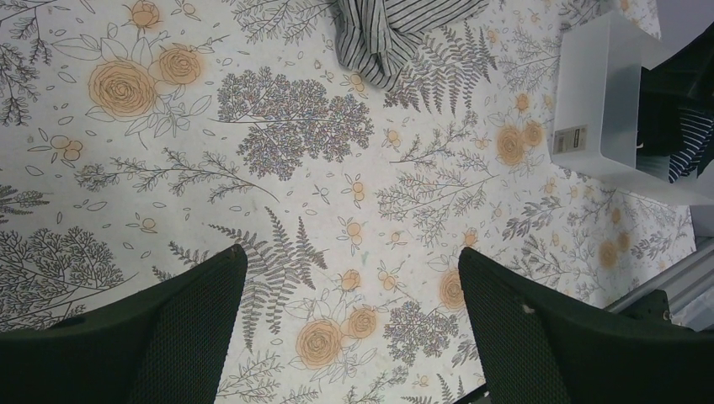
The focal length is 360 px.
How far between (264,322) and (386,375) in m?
0.125

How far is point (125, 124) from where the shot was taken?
243mm

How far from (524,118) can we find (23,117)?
44.4 centimetres

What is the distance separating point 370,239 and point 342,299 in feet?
0.188

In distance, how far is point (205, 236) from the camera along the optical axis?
0.263 m

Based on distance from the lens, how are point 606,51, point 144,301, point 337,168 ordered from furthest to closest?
1. point 606,51
2. point 337,168
3. point 144,301

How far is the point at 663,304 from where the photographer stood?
1.680 feet

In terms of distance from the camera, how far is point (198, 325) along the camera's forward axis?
10.4cm

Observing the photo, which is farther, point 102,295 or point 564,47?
point 564,47

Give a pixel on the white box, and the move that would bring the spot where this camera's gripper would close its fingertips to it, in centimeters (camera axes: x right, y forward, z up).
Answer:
(602,101), offset (26.5, 23.7, 13.1)

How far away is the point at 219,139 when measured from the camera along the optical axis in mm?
269

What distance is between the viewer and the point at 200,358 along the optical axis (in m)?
0.105

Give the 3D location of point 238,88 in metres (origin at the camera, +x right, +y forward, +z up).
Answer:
(-0.092, 0.276, 0.090)

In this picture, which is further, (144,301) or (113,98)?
(113,98)

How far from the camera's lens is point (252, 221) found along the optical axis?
0.278 metres

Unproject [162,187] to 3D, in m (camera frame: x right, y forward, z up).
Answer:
(-0.137, 0.252, 0.013)

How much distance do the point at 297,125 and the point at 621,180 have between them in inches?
16.48

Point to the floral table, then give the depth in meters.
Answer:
(349, 286), 0.311 meters

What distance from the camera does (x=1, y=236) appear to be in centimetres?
21.4
